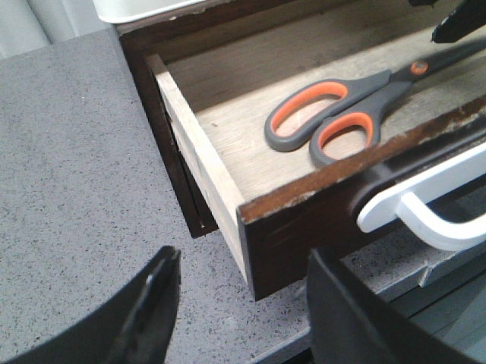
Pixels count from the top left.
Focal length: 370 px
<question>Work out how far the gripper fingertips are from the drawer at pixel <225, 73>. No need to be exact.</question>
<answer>221mm</answer>
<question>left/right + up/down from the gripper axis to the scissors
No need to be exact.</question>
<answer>right by 92mm and up by 23mm</answer>
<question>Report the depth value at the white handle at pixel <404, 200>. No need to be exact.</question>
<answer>169mm</answer>
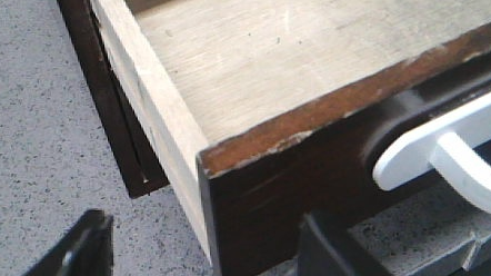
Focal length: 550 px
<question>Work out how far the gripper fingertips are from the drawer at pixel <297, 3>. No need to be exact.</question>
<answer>194mm</answer>
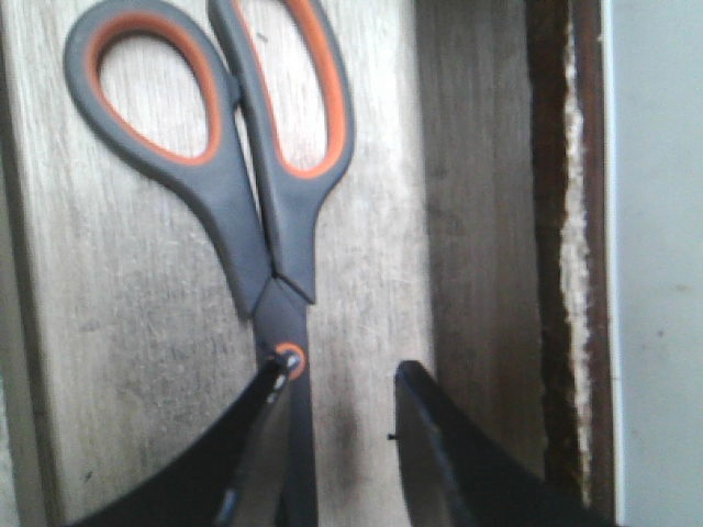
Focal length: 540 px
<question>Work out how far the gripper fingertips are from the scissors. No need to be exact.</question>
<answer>69mm</answer>
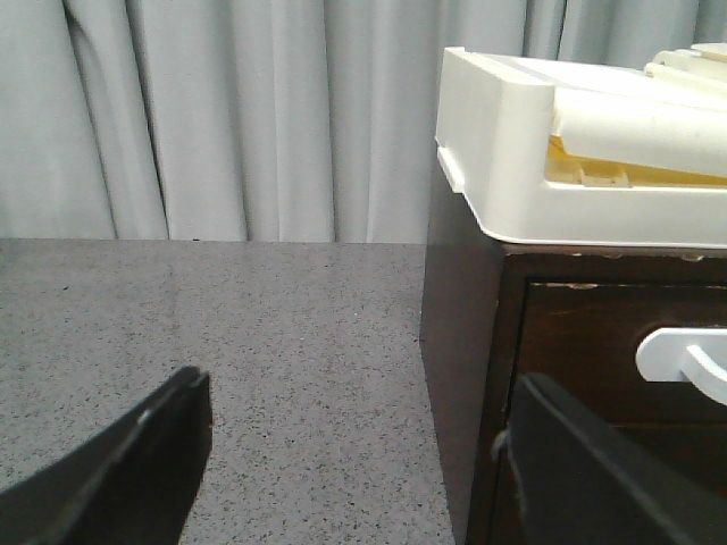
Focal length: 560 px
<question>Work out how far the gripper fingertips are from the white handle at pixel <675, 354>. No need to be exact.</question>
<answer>210mm</answer>
